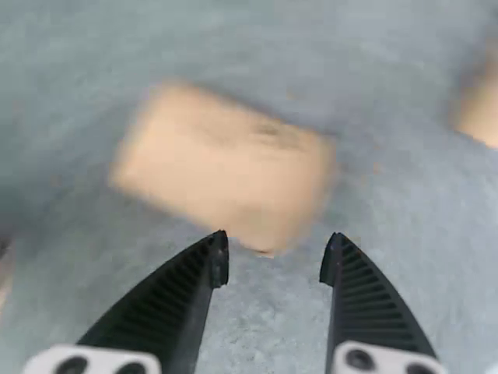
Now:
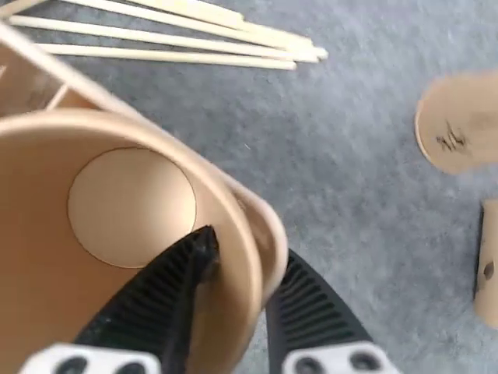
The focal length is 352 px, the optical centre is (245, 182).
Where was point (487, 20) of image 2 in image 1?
out of view
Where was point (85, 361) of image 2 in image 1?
on the gripper
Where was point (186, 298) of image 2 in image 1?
on the gripper
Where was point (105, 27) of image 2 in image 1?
out of view
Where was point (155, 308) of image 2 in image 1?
on the gripper
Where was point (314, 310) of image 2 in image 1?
on the gripper
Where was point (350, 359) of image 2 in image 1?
on the gripper
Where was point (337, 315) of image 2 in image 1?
on the gripper
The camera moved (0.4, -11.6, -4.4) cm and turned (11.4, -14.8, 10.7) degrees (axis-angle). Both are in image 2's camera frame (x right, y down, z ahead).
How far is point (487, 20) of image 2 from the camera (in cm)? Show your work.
In image 1: out of view, so can't triangulate
Depth by eye ≈ 26.6 cm
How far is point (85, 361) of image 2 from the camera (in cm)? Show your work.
In image 1: it moves with the camera, so can't triangulate
Depth by eye ≈ 7.5 cm
